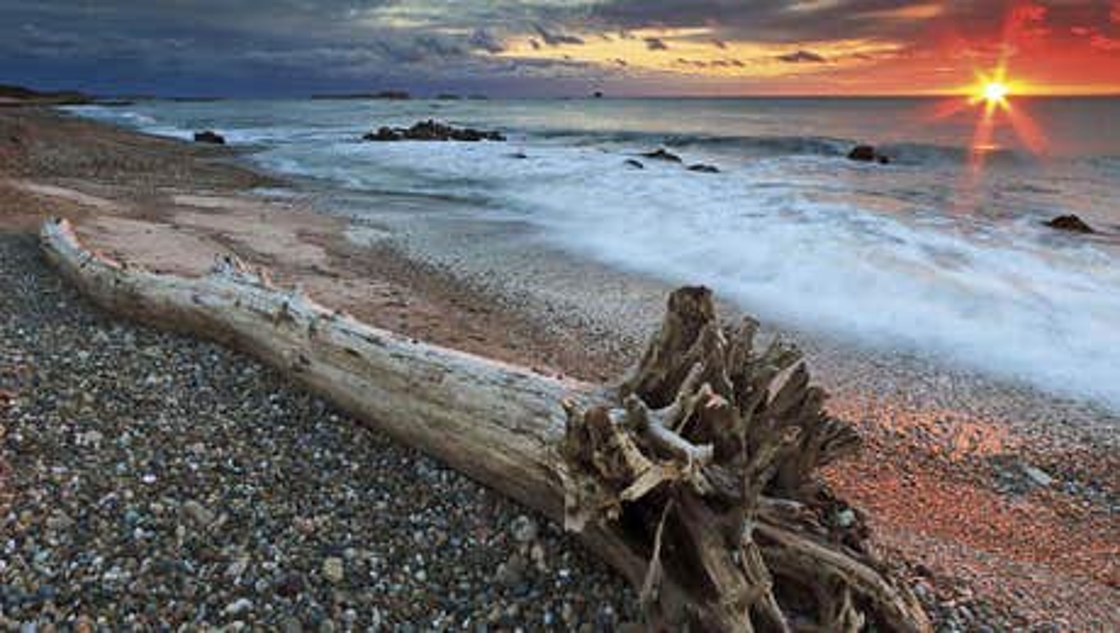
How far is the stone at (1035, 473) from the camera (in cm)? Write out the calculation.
Opposite edges: (1020, 465), (1051, 484)
Physical size ≈ 21.1 cm
Size in the image = sqrt((1051 - 1020)^2 + (484 - 465)^2) = 36 px
Focal length ≈ 720 px
Depth = focal length * physical size / size in the image = 720 * 21.1 / 36 = 422.0 cm
